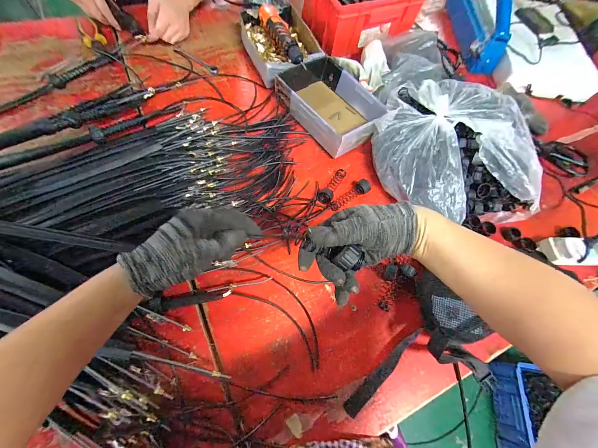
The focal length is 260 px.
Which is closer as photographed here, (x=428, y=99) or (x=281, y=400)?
(x=281, y=400)

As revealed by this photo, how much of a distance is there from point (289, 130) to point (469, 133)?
1.312 ft

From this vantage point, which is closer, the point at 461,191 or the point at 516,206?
the point at 461,191

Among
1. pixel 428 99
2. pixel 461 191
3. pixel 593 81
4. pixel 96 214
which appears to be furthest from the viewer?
pixel 593 81

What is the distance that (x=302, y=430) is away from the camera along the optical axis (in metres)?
0.40

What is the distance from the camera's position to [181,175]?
49.8 centimetres

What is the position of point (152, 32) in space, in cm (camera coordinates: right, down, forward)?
(-39.8, -52.0, 69.5)

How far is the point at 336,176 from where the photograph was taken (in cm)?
58.6

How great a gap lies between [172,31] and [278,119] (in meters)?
0.41

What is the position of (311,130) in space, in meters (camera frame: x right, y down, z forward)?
(0.030, -0.227, 0.619)

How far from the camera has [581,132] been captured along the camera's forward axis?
0.74 meters

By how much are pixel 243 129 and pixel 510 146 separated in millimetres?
594

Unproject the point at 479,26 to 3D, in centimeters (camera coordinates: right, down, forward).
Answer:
(55.9, -61.0, 79.3)

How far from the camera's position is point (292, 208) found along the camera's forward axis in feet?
1.80

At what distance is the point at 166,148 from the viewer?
0.51 metres

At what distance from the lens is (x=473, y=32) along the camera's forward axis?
80.4 centimetres

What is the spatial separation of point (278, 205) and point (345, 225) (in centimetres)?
30.1

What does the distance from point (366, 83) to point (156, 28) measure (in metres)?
0.58

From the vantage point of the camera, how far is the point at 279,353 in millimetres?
438

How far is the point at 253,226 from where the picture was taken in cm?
29.9

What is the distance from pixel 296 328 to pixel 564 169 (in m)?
0.78

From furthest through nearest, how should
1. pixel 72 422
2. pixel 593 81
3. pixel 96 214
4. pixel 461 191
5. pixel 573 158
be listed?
pixel 593 81, pixel 573 158, pixel 461 191, pixel 96 214, pixel 72 422
